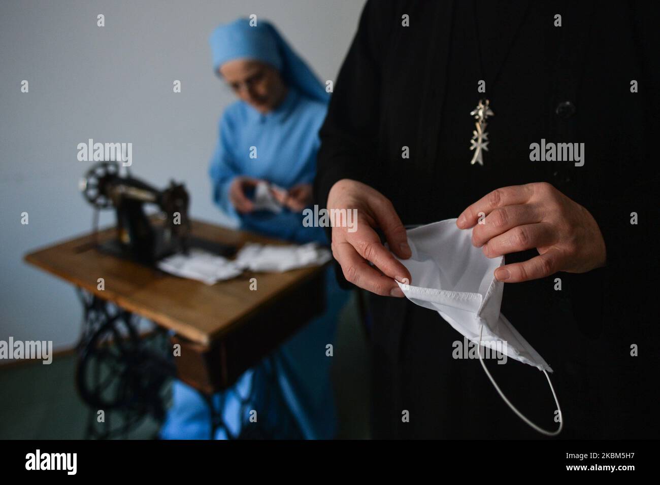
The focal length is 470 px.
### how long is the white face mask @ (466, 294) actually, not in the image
25.5 cm

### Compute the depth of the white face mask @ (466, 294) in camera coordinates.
45.4 cm

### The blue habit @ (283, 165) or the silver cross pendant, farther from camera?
the blue habit

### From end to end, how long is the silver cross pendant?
7.4 cm

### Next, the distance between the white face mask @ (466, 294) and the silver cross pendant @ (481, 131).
19.8 cm

